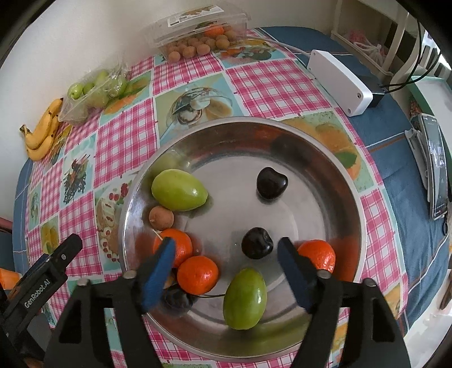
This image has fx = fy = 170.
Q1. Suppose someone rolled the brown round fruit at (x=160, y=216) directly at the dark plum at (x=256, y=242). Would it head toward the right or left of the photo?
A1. right

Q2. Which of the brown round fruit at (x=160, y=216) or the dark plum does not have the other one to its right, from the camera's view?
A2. the dark plum

